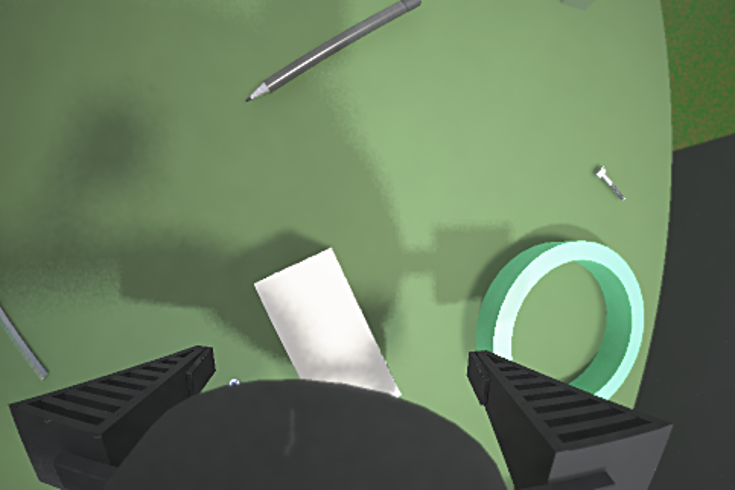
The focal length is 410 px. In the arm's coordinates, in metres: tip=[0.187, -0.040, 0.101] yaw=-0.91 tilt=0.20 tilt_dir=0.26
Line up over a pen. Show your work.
Pen: pixel (335, 46)
Where the gripper would land: (338, 361)
Gap right in the image: about -0.002 m
Gap up in the image: about 0.145 m
Image right, in the arm's axes = (cos(yaw), sin(yaw)) = (cos(-0.91), sin(-0.91)) = (0.614, -0.790)
Image up, in the arm's axes = (-sin(yaw), cos(yaw)) = (0.790, 0.614)
Move = gap right * image right + gap up * image up = -0.002 * (0.614, -0.790) + 0.145 * (0.790, 0.614) = (0.113, 0.091) m
New position = tip + move = (0.187, -0.040) + (0.113, 0.091) = (0.300, 0.051) m
Distance to move = sqrt(0.113^2 + 0.091^2) = 0.145 m
Lined up before the move (within 0.02 m)? 0.145 >= 0.02, so no
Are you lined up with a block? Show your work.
Block: pixel (324, 324)
Where the gripper would land: (338, 361)
Gap right in the image: about -0.005 m
Gap up in the image: about 0.014 m
Image right, in the arm's axes = (cos(yaw), sin(yaw)) = (cos(-0.91), sin(-0.91)) = (0.614, -0.790)
Image up, in the arm's axes = (-sin(yaw), cos(yaw)) = (0.790, 0.614)
Move = gap right * image right + gap up * image up = -0.005 * (0.614, -0.790) + 0.014 * (0.790, 0.614) = (0.008, 0.013) m
New position = tip + move = (0.187, -0.040) + (0.008, 0.013) = (0.195, -0.027) m
Distance to move = sqrt(0.008^2 + 0.013^2) = 0.015 m
Lined up (within 0.02 m)? 0.015 < 0.02, so yes
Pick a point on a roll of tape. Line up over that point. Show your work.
Roll of tape: pixel (615, 297)
Where the gripper would land: (338, 361)
Gap right in the image: about 0.154 m
Gap up in the image: about 0.014 m
Image right, in the arm's axes = (cos(yaw), sin(yaw)) = (cos(-0.91), sin(-0.91)) = (0.614, -0.790)
Image up, in the arm's axes = (-sin(yaw), cos(yaw)) = (0.790, 0.614)
Move = gap right * image right + gap up * image up = 0.154 * (0.614, -0.790) + 0.014 * (0.790, 0.614) = (0.106, -0.113) m
New position = tip + move = (0.187, -0.040) + (0.106, -0.113) = (0.293, -0.153) m
Distance to move = sqrt(0.106^2 + (-0.113)^2) = 0.155 m
Lined up before the move (within 0.02 m)? 0.155 >= 0.02, so no
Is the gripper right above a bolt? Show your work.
Bolt: pixel (606, 178)
Where the gripper would land: (338, 361)
Gap right in the image: about 0.152 m
Gap up in the image: about 0.080 m
Image right, in the arm's axes = (cos(yaw), sin(yaw)) = (cos(-0.91), sin(-0.91)) = (0.614, -0.790)
Image up, in the arm's axes = (-sin(yaw), cos(yaw)) = (0.790, 0.614)
Move = gap right * image right + gap up * image up = 0.152 * (0.614, -0.790) + 0.080 * (0.790, 0.614) = (0.157, -0.071) m
New position = tip + move = (0.187, -0.040) + (0.157, -0.071) = (0.344, -0.111) m
Distance to move = sqrt(0.157^2 + (-0.071)^2) = 0.172 m
Lined up (within 0.02 m)? 0.172 >= 0.02, so no
